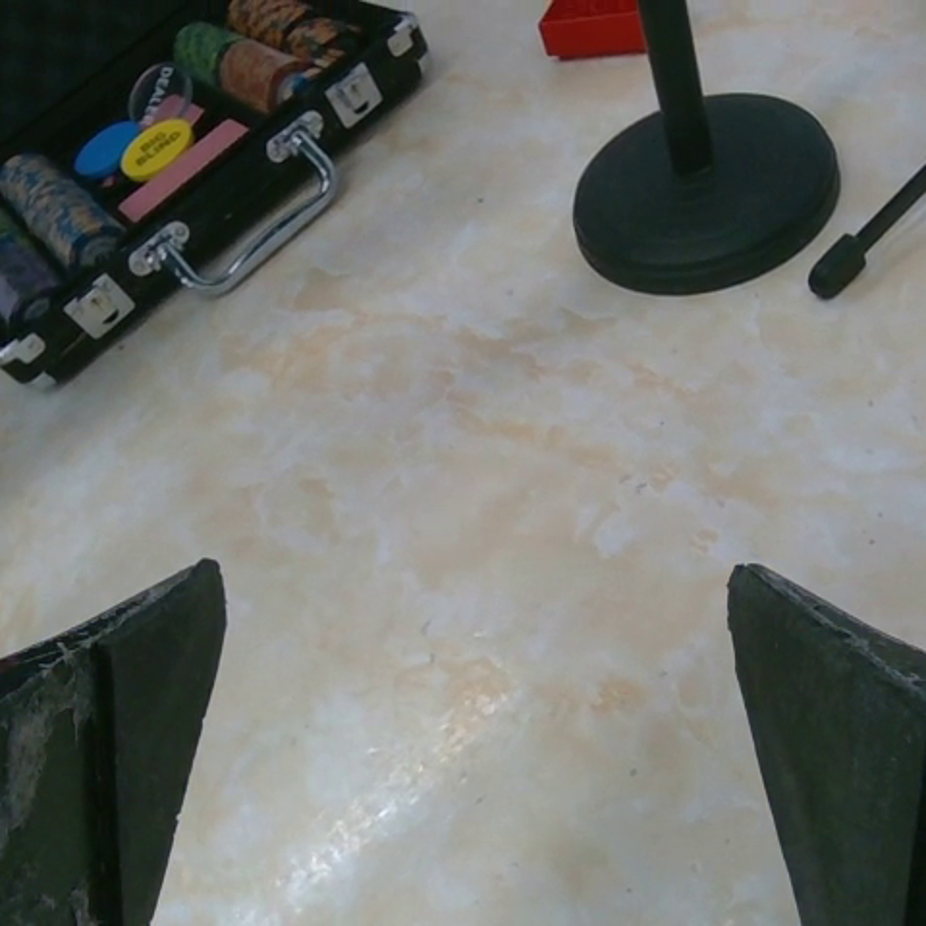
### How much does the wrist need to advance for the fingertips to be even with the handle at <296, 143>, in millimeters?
342 millimeters

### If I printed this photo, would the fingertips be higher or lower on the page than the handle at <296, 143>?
lower

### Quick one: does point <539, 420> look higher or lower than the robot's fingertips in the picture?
higher

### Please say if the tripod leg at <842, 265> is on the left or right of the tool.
right

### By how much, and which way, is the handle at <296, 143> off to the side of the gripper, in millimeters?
left: 104 millimeters

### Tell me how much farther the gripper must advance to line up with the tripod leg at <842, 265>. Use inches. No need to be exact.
7 inches

